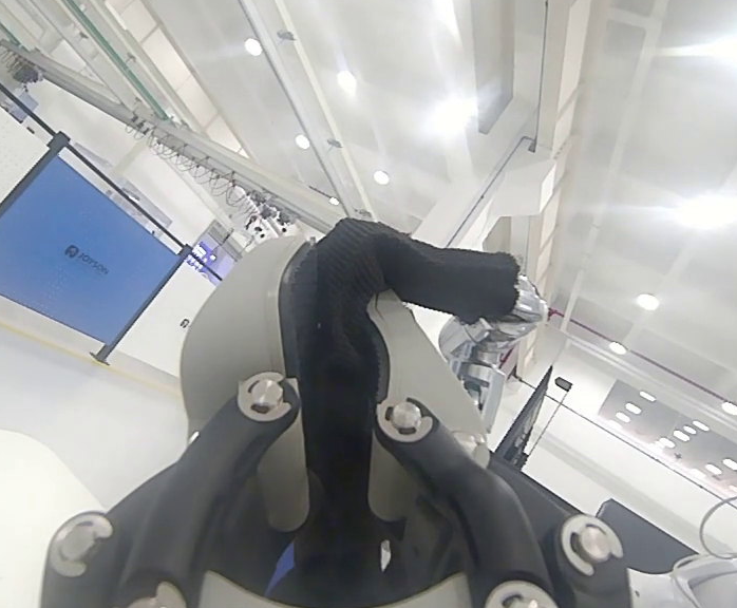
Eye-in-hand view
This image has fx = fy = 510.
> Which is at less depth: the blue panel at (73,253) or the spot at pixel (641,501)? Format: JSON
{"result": "blue panel at (73,253)"}
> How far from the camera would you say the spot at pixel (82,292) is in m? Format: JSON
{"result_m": 3.42}
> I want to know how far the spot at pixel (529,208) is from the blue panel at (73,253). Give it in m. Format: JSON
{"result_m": 3.45}
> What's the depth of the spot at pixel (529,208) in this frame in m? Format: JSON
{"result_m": 4.20}
